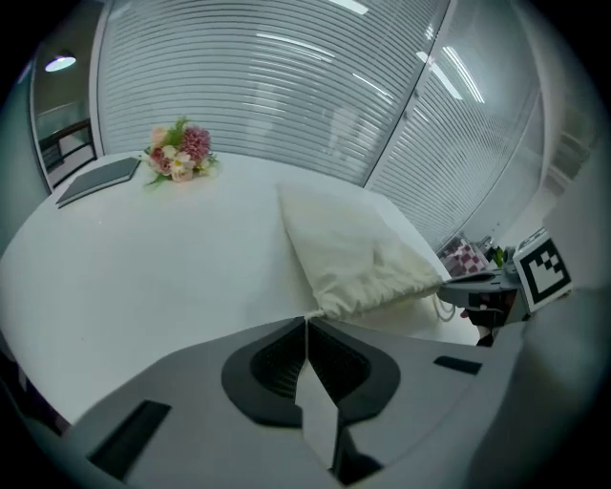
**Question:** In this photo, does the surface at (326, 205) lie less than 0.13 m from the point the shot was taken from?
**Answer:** no

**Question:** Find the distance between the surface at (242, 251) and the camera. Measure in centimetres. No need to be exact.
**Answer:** 16 cm

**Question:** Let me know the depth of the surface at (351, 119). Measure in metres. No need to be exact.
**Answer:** 0.36 m

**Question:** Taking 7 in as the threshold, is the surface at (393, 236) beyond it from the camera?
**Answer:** yes

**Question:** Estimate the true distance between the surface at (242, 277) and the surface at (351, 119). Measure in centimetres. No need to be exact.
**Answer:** 53 cm

